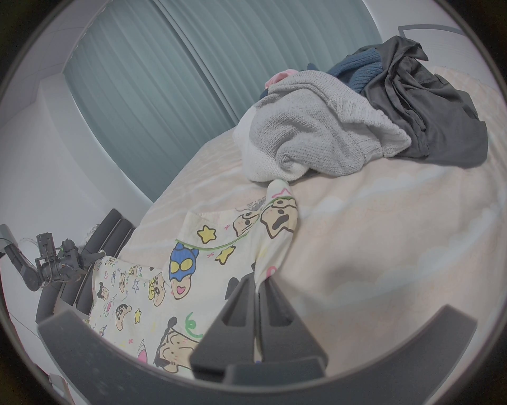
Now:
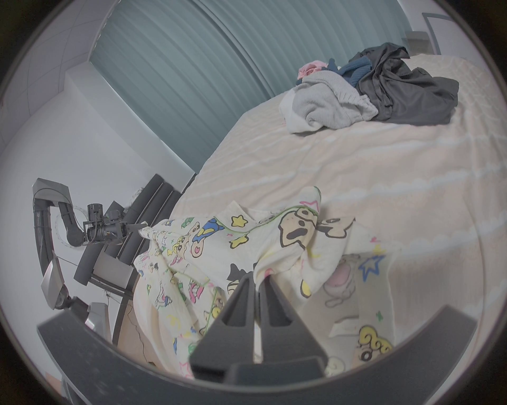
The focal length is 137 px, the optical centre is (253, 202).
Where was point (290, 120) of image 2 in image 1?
[247, 158]
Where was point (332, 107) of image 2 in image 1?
[328, 132]
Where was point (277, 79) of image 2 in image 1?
[243, 106]
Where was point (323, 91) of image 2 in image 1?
[308, 102]
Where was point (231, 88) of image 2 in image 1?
[194, 115]
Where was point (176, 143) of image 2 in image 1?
[136, 174]
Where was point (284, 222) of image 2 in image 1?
moved
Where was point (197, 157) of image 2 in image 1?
[159, 190]
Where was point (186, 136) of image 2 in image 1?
[147, 166]
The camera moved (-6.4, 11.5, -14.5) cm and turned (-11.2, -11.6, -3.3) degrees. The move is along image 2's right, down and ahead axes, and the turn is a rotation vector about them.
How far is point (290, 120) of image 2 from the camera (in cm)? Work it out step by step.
Same point in image 1: (247, 158)
Lens distortion: too large to triangulate
Depth ≈ 31.4 cm
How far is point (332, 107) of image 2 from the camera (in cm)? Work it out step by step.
Same point in image 1: (328, 132)
Lens distortion: too large to triangulate
Depth ≈ 23.5 cm
